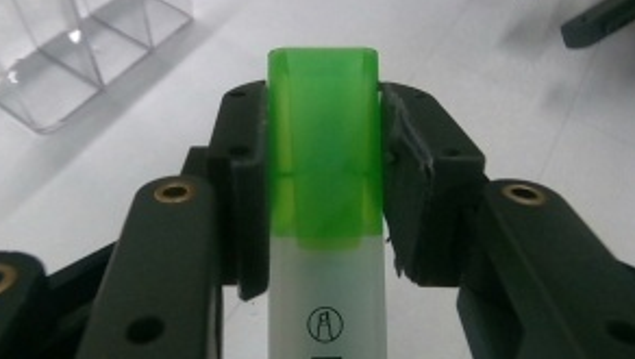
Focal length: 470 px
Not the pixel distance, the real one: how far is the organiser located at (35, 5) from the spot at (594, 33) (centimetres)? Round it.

29

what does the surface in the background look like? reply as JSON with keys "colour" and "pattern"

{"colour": "white/light grey", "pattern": "mostly plain"}

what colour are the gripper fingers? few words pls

black or dark grey

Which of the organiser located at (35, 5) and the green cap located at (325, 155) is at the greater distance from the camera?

organiser

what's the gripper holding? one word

highlighter

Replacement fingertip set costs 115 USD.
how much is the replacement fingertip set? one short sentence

The replacement fingertip set costs 115 USD.

